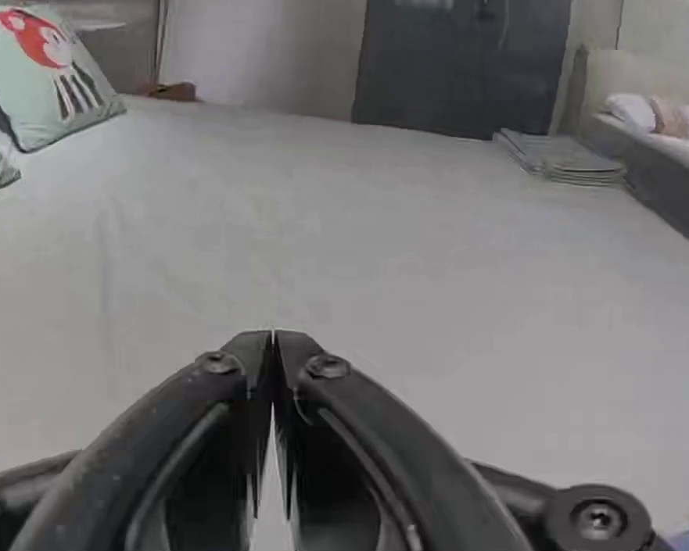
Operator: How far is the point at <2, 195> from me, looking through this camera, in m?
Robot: 0.569
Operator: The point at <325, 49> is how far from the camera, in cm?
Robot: 255.4
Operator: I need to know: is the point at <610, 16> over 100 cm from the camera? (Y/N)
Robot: Y.
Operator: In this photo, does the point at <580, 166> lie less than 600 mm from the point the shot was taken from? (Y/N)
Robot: N.
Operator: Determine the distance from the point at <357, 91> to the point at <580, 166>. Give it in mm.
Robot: 1956
